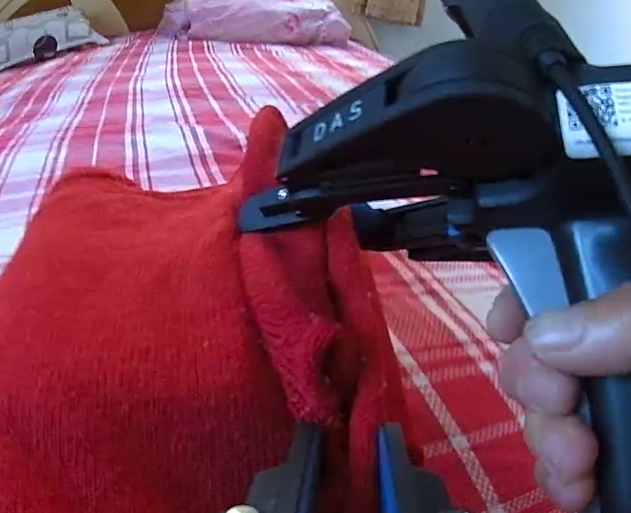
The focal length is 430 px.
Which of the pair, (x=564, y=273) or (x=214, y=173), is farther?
(x=214, y=173)

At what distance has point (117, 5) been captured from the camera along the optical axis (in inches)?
52.76

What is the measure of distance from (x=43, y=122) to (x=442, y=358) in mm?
609

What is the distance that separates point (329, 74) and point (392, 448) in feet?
2.91

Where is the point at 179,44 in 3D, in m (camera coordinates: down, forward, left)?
(-0.615, 1.079, 0.389)

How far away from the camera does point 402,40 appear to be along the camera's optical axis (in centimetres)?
182.0

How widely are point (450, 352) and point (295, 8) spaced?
1352 millimetres

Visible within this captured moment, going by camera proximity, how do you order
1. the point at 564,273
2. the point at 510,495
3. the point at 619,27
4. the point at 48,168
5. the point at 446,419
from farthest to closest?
the point at 619,27
the point at 48,168
the point at 446,419
the point at 510,495
the point at 564,273

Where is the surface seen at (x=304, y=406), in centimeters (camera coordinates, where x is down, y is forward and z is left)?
(4.2, 11.5, 0.3)

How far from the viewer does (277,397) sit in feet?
0.39

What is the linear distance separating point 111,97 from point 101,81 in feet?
0.49

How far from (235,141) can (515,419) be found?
40.2cm

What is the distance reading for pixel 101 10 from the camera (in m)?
1.32

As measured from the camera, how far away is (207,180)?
384 millimetres

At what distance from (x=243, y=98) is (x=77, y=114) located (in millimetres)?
255

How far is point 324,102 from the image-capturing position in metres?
0.66

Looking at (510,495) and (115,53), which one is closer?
(510,495)

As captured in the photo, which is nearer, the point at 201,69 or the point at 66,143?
the point at 66,143

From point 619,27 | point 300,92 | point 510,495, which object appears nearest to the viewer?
point 510,495

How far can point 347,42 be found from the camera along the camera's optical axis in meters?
1.34

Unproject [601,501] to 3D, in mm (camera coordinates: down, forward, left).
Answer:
(67, 87, -82)

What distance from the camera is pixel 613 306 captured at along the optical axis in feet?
0.28

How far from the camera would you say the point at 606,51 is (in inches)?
46.94
